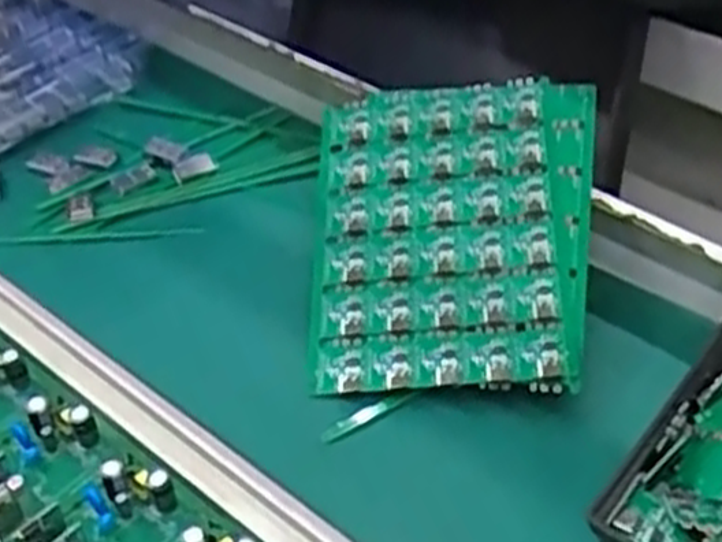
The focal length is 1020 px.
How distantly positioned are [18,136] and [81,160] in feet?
0.16

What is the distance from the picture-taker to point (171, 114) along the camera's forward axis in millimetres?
630

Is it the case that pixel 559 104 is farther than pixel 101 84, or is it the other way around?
pixel 101 84

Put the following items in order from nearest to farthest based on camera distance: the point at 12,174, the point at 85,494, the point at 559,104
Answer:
the point at 85,494 → the point at 559,104 → the point at 12,174

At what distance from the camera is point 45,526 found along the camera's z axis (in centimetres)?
39.7

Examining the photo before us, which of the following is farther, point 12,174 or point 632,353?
point 12,174

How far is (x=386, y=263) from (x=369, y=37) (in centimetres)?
27.3

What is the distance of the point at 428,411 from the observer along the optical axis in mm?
438

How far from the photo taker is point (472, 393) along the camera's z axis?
1.435 feet

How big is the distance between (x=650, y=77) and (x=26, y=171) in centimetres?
37.6

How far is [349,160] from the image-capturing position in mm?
524

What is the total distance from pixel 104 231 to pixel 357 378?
0.19 meters

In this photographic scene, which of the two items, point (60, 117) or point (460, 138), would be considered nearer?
point (460, 138)

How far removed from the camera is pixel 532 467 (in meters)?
0.45

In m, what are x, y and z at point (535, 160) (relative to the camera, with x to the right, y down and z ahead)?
(0.083, -0.052, 0.489)

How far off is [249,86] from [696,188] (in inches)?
12.52

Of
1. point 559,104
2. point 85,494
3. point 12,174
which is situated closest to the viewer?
point 85,494

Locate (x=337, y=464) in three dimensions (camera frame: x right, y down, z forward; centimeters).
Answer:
(-1.0, 8.2, 43.4)

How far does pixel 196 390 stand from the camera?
0.53 m

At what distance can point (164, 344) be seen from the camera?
20.56 inches

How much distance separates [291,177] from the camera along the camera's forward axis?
1.859 feet

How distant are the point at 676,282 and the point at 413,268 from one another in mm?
129

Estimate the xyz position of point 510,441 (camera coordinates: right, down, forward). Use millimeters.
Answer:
(65, 74, 445)
